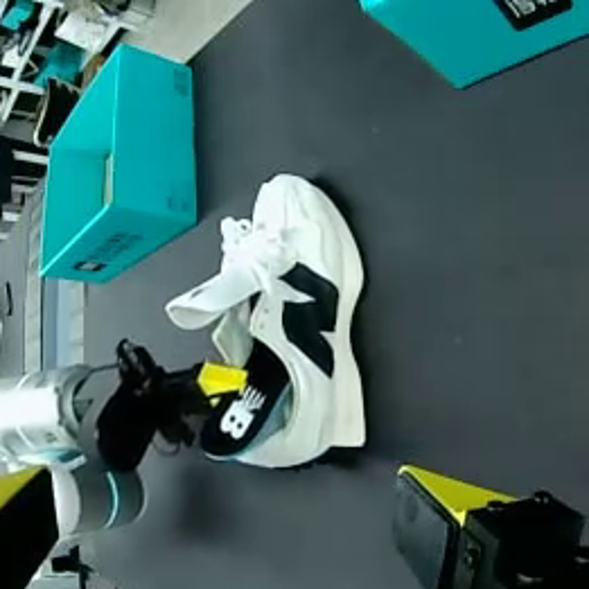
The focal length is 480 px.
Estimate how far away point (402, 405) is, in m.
0.392
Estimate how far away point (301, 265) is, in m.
0.431
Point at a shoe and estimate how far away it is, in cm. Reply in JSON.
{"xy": [278, 301], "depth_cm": 40.8}
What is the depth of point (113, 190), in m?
0.609
